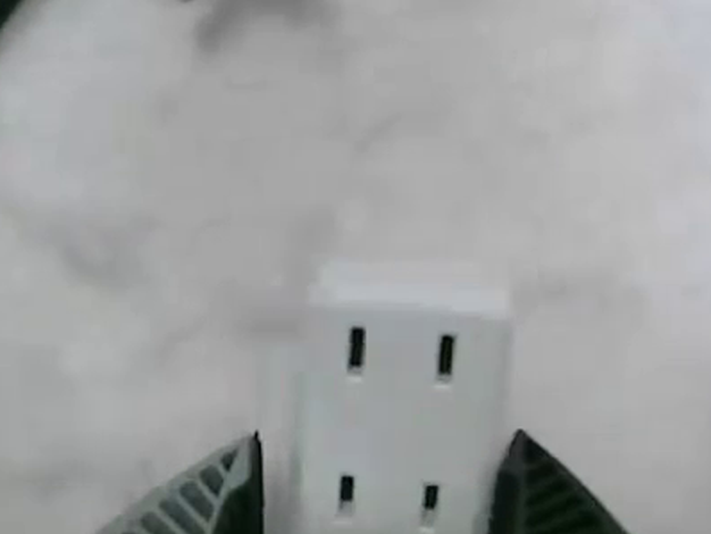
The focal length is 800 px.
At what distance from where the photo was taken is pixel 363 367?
0.113m

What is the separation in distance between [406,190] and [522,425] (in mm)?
43

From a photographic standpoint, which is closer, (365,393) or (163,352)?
(365,393)

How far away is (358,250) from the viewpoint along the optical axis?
129 millimetres

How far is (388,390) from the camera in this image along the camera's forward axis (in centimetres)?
11.3

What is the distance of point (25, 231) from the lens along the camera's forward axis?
0.434 ft

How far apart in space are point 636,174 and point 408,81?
3.7 centimetres

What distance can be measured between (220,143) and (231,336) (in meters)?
0.031

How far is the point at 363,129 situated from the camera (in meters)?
0.126

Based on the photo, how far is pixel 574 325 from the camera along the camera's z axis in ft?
0.422

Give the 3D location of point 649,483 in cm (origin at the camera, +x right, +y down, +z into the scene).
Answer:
(4.7, 3.5, 13.2)

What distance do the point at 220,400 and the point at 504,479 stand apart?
49 millimetres

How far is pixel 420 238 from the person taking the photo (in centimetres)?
12.8

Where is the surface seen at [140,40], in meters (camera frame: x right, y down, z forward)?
(-0.033, -0.035, 0.126)

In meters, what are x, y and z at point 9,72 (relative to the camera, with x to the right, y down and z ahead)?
(-0.055, -0.031, 0.128)

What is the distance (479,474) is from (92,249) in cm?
7.2

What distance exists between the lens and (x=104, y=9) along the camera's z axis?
0.125 m

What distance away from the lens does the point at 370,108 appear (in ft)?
0.411

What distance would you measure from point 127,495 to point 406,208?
0.230 ft

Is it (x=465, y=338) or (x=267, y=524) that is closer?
(x=465, y=338)
